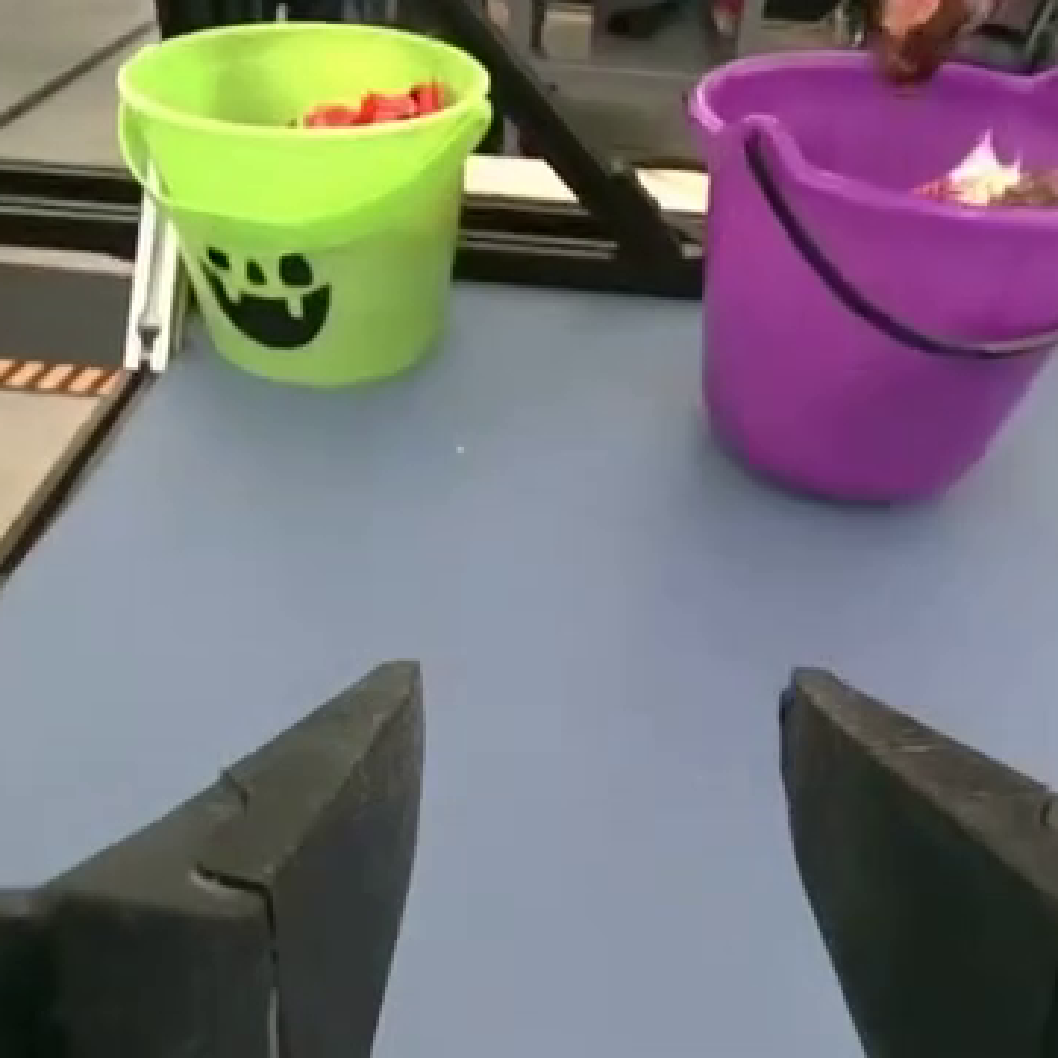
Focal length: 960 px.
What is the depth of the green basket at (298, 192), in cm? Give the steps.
True size ≈ 12.0 cm
Edge pixels: (154, 204), (462, 204)
Size in pixels = 462 - 154 = 308 px
Depth = focal length * true size / size in pixels = 960 * 12.0 / 308 = 37.4 cm
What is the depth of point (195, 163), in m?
0.34
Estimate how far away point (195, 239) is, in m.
0.38
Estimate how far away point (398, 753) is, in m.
0.09
